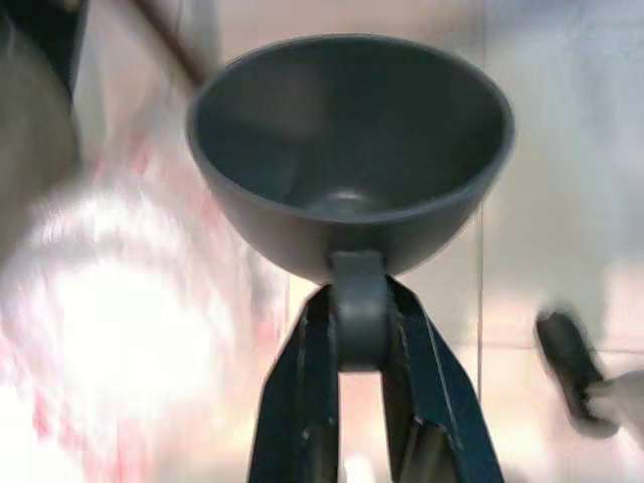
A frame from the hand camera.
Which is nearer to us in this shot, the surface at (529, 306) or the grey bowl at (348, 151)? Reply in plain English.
The nearer one is the grey bowl at (348, 151).

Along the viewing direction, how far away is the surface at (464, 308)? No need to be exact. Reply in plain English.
Close to 624 mm.

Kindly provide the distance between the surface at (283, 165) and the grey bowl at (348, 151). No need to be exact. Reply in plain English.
They're about 27 mm apart.

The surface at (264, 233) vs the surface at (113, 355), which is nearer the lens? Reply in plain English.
The closer one is the surface at (264, 233).

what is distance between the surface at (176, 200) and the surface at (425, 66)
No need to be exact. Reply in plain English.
Close to 318 mm.

